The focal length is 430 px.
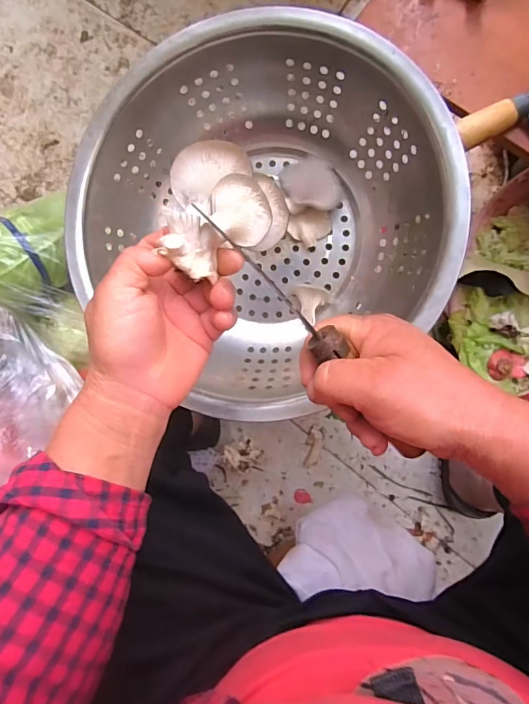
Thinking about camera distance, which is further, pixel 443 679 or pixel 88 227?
pixel 88 227

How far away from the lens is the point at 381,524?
0.526 meters

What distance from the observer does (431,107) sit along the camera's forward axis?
1.132 feet

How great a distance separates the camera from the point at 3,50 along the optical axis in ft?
2.551

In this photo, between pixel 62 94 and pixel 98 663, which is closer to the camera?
pixel 98 663

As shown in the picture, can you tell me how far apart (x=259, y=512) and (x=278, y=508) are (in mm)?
33

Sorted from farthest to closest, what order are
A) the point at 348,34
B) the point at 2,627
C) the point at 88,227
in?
the point at 88,227 → the point at 348,34 → the point at 2,627

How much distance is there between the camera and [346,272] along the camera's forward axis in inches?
18.88

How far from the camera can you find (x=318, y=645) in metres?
0.311

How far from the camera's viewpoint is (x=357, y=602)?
0.373 m

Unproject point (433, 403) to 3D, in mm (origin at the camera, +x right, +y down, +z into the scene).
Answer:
(88, 26, 233)

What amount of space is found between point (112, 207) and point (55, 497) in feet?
1.020

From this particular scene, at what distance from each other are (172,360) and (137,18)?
79.6 centimetres

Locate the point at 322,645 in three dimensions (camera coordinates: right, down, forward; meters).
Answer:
(0.039, 0.200, 0.312)

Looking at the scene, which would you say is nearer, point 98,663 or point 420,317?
point 98,663

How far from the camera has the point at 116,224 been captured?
446 millimetres

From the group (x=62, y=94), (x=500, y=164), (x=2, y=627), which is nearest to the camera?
(x=2, y=627)

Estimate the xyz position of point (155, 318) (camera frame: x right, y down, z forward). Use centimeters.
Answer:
(-6.8, -2.1, 26.3)

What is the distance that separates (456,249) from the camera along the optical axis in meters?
0.352

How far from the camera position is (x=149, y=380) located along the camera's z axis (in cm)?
26.2

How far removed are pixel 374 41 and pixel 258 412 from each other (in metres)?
0.332

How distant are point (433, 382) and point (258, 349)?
0.895ft

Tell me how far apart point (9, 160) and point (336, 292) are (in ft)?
2.347
